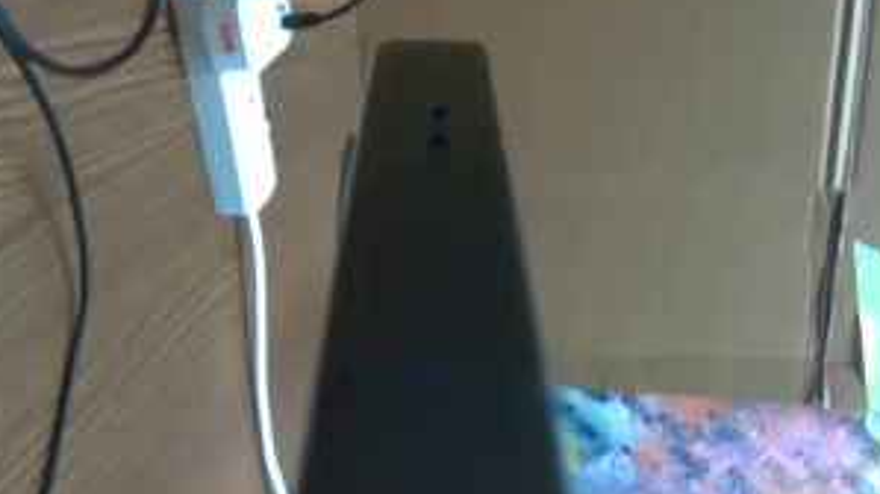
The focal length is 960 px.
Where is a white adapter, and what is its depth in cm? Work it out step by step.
Position in the image: (228, 7)
Edge pixels: (182, 58), (289, 35)
Size in pixels = sqrt((289 - 182)^2 + (58 - 35)^2) = 109 px
True size: about 6.7 cm
Depth = focal length * true size / size in pixels = 960 * 6.7 / 109 = 59.0 cm
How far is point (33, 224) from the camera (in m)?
0.459
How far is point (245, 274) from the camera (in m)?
0.698
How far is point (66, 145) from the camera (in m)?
0.450
